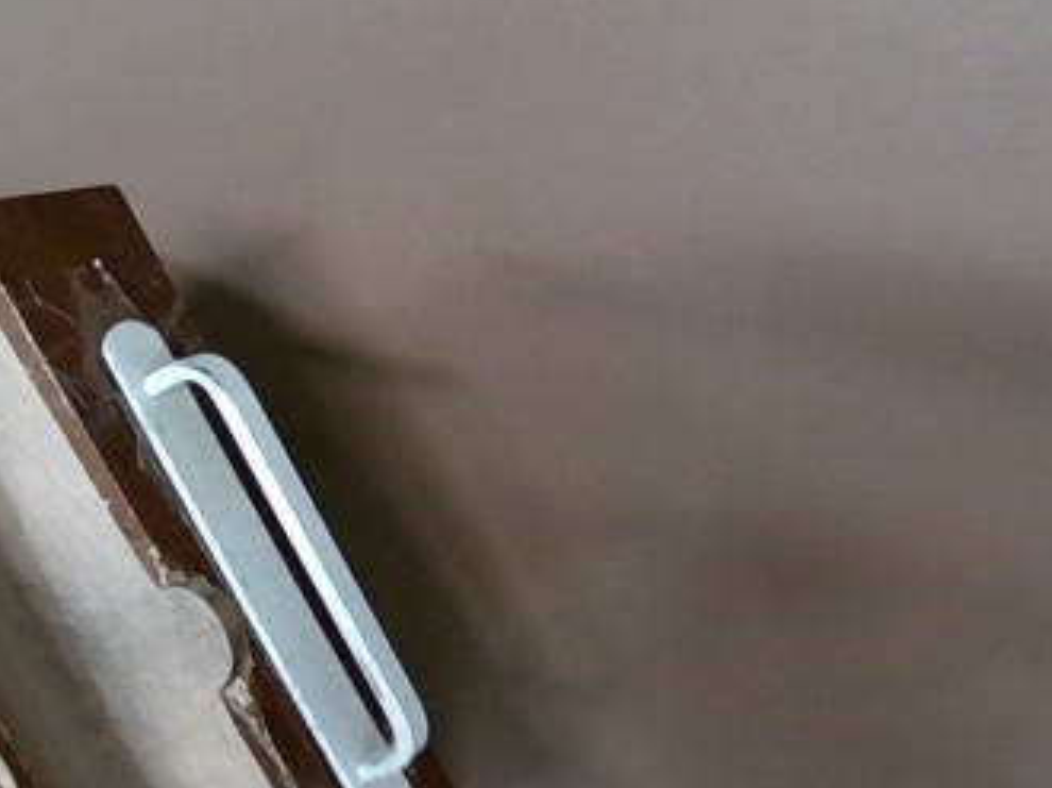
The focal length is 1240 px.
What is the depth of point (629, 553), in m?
0.573
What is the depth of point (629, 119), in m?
0.497
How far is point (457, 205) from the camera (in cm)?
53.9
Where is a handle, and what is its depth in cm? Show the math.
Position in the image: (148, 374)
Opposite edges: (231, 588), (326, 537)
Span in pixels = sqrt((326 - 231)^2 + (588 - 537)^2) = 108 px
True span ≈ 4.0 cm
Distance = focal length * true span / span in pixels = 1240 * 4.0 / 108 = 45.9 cm
